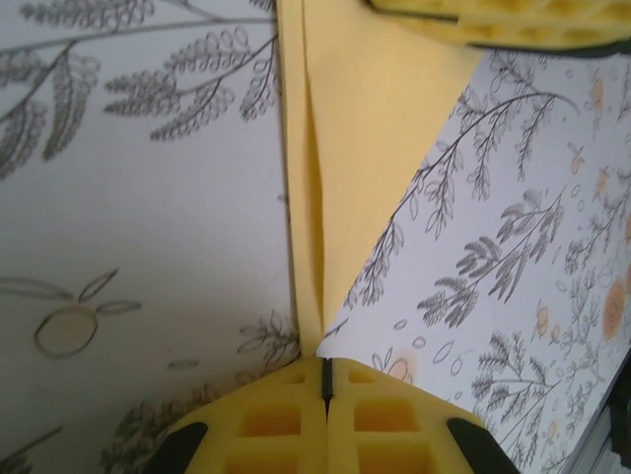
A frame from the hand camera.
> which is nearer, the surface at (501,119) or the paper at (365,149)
the paper at (365,149)
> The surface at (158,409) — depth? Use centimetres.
7.3 centimetres
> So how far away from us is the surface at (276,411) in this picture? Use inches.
2.8 inches
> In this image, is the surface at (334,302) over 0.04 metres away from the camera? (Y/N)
Y
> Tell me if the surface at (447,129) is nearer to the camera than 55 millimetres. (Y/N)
N
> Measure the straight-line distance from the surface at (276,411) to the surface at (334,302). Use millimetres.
32 millimetres
